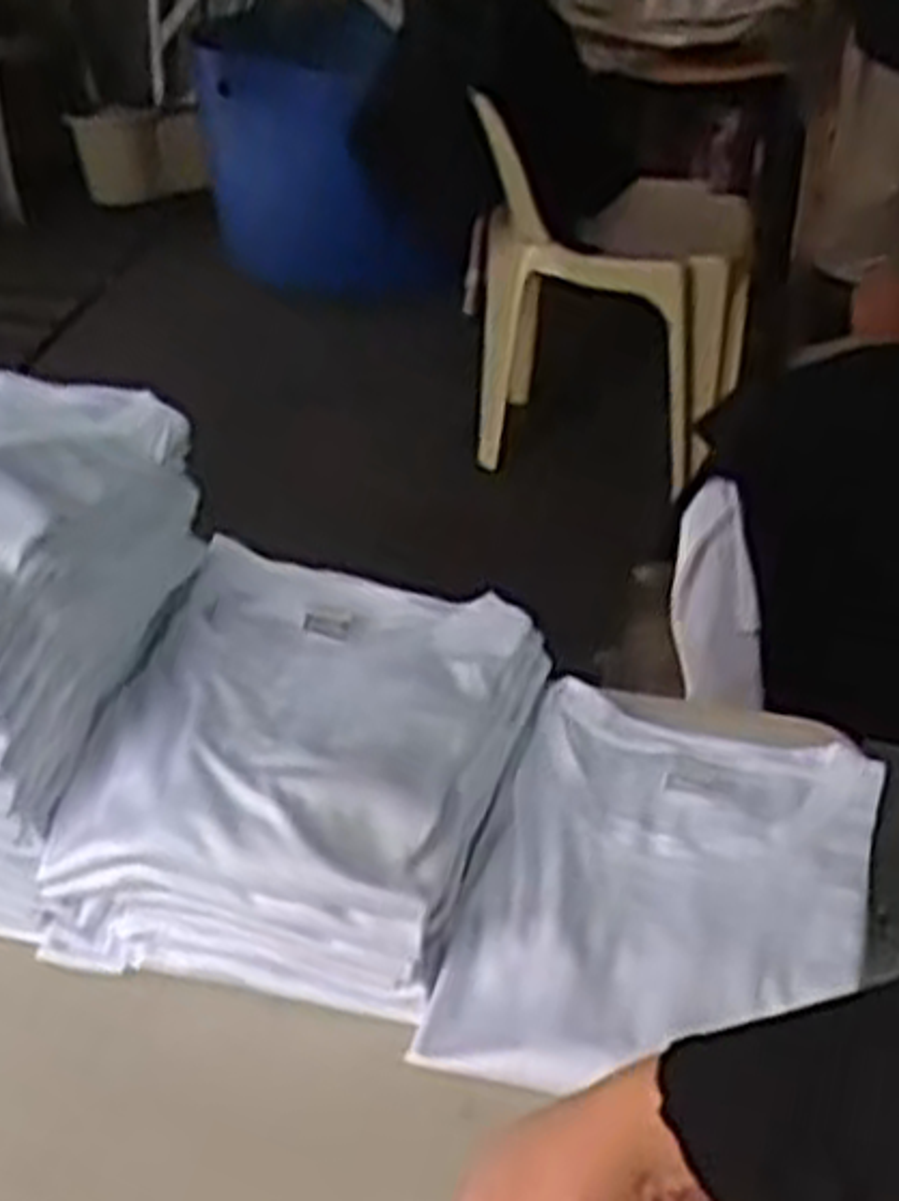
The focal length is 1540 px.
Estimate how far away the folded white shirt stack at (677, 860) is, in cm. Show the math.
Edges: (469, 872), (866, 950)
True size ~ 21.6 cm
Size in the image = sqrt((866 - 469)**2 + (950 - 872)**2) = 405 px
Depth = focal length * true size / size in the image = 1540 * 21.6 / 405 = 82.1 cm
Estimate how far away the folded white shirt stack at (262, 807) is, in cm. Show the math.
Edges: (363, 579), (213, 980)
True size ~ 23.2 cm
Size in the image = sqrt((363 - 213)**2 + (980 - 579)**2) = 428 px
Depth = focal length * true size / size in the image = 1540 * 23.2 / 428 = 83.5 cm
